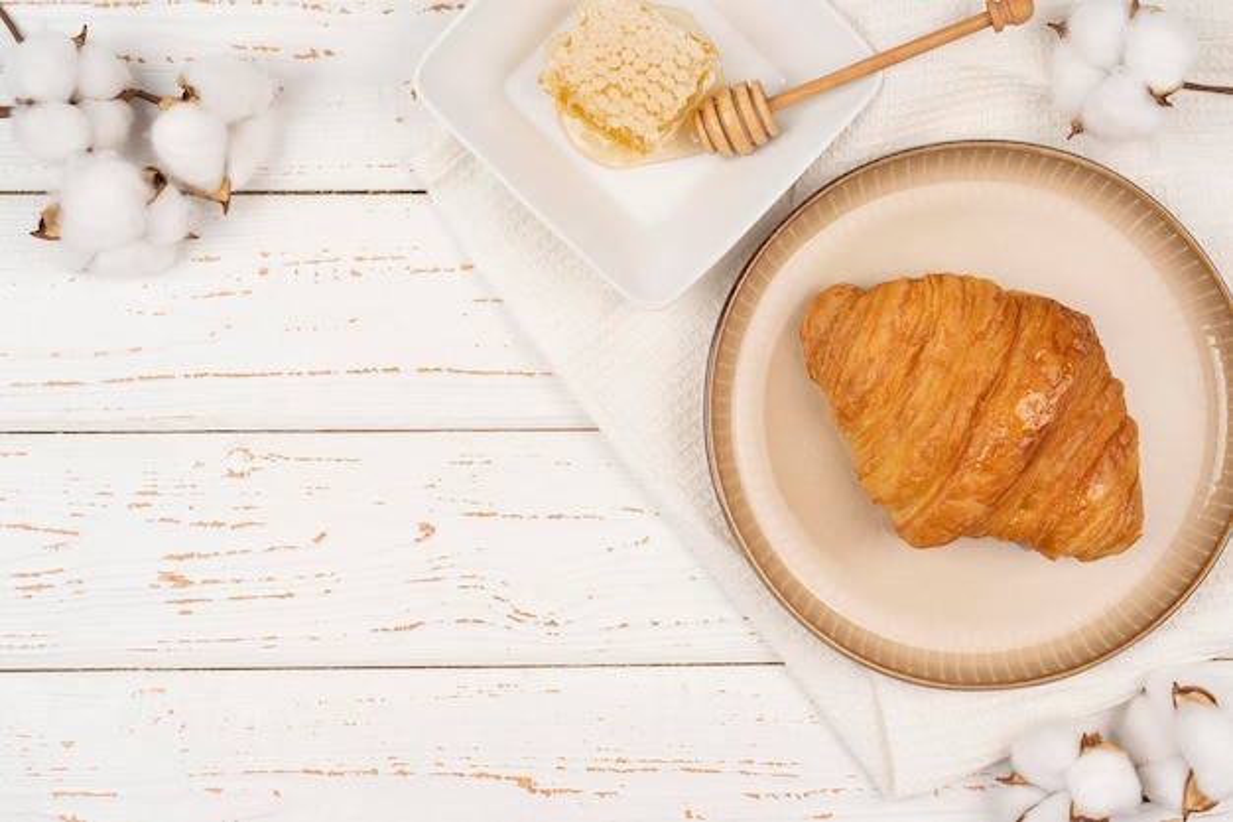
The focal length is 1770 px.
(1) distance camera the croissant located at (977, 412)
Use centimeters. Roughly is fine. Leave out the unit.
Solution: 63
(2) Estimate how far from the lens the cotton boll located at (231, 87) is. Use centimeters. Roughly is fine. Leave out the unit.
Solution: 67
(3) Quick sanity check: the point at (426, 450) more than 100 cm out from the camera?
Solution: nope
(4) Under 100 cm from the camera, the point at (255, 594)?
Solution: yep
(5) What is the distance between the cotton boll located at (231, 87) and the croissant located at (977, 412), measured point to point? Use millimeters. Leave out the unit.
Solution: 302
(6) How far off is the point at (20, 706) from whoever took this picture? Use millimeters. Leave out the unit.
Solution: 716
